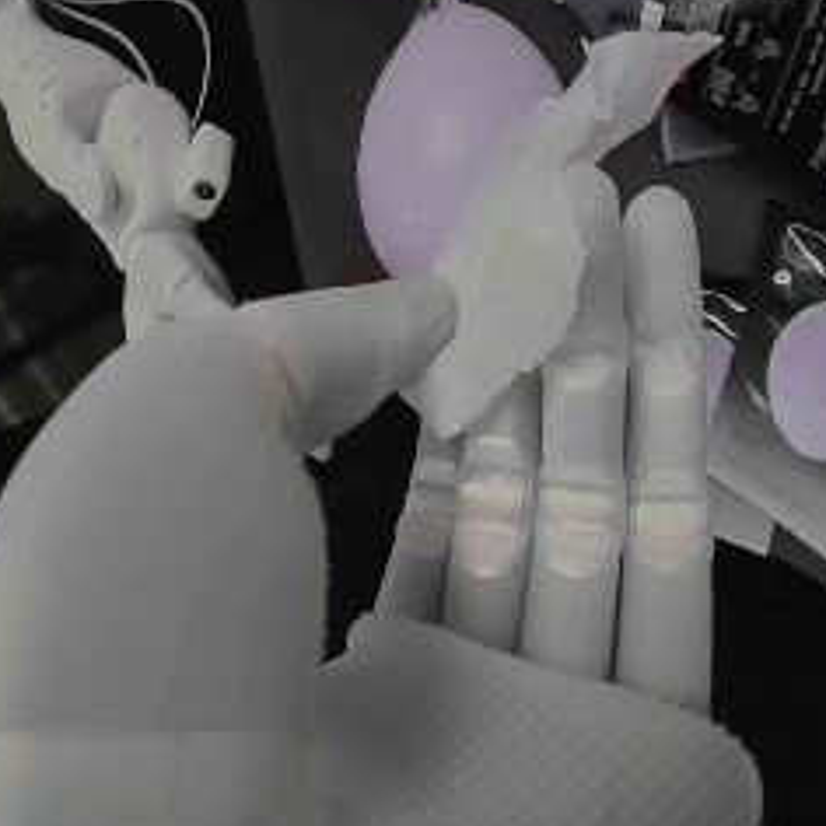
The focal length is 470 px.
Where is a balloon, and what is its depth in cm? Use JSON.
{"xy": [442, 134], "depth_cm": 25.2}
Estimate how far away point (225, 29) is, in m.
1.121
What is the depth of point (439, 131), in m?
0.252
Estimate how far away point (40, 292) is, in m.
1.021
